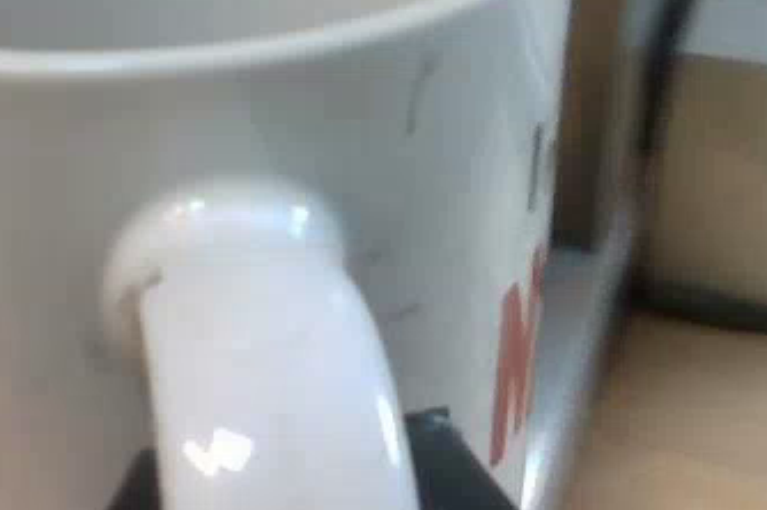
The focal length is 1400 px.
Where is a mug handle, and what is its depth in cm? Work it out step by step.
Pixel: (274, 423)
Endpoints: (160, 498), (406, 443)
Size in the image = √((406 − 160)² + (498 − 443)²) = 252 px
Real size ≈ 1.6 cm
Distance = focal length × real size ÷ size in the image = 1400 × 1.6 ÷ 252 = 8.9 cm
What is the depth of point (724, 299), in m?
0.376
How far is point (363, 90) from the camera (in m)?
0.111
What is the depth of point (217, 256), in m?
0.101
